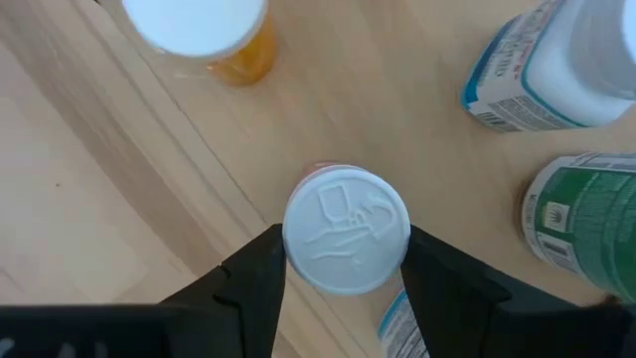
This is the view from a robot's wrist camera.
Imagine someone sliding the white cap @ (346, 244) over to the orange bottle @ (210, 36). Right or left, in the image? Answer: left
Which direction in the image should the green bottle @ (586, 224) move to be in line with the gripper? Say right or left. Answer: left
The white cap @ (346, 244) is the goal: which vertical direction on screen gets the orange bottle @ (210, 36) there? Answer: down
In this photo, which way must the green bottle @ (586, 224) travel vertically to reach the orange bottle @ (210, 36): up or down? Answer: up
